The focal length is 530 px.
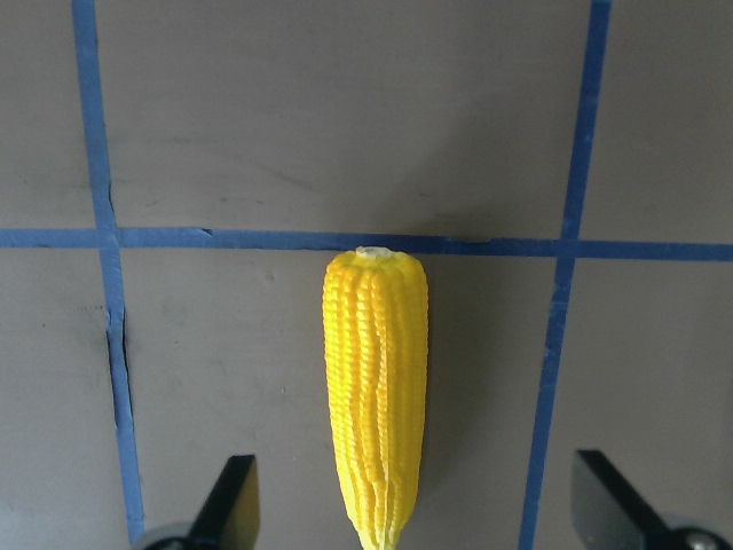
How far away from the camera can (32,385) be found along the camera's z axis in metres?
0.294

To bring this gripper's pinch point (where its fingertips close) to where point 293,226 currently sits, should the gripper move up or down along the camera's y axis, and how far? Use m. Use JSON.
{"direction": "up", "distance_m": 0.083}

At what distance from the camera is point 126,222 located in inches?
10.65

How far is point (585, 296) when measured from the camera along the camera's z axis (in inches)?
11.42

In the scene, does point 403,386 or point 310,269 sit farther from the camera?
point 310,269

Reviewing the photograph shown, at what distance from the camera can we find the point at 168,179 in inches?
10.44

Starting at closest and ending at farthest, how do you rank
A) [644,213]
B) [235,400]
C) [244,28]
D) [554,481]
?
[244,28]
[644,213]
[235,400]
[554,481]

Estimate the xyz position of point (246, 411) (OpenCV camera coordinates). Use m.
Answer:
(-0.071, 0.079, 0.303)

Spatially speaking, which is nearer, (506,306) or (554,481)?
(506,306)

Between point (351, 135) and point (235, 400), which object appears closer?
point (351, 135)

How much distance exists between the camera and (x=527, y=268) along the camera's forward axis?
28.5cm

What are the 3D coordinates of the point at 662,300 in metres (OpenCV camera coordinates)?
(0.161, 0.015, 0.292)

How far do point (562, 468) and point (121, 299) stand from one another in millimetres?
272

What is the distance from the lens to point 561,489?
325mm

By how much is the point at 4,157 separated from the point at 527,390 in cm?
30.1

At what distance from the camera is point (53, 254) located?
0.274 m

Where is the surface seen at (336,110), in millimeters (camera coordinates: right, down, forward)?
(-17, -80, 259)

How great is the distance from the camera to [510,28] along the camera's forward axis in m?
0.251

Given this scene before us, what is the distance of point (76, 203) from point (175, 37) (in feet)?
0.317

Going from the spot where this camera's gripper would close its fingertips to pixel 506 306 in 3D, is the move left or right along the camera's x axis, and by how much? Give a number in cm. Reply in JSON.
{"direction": "right", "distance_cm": 6.2}

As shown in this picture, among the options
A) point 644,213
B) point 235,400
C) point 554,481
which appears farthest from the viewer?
point 554,481

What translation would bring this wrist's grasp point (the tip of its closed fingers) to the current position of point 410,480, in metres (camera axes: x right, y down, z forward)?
(0.009, 0.050, 0.117)

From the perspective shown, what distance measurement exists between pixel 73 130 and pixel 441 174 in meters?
0.182

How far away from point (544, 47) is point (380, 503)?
0.791 ft

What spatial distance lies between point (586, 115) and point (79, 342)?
29.1 cm

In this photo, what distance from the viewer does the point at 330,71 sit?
0.254 meters

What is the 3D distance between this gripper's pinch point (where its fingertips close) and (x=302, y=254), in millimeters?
145
